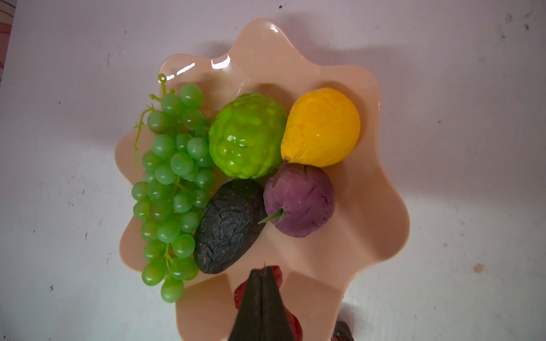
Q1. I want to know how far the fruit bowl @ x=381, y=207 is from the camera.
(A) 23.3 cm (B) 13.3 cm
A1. (B) 13.3 cm

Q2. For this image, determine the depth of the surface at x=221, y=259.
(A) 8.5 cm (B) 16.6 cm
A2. (B) 16.6 cm

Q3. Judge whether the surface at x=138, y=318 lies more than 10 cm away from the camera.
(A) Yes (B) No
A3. (A) Yes

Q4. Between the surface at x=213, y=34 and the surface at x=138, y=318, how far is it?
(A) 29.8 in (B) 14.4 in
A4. (B) 14.4 in

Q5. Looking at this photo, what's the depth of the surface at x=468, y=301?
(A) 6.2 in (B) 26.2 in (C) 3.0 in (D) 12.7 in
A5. (A) 6.2 in

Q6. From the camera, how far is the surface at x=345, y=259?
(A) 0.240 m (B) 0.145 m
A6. (B) 0.145 m

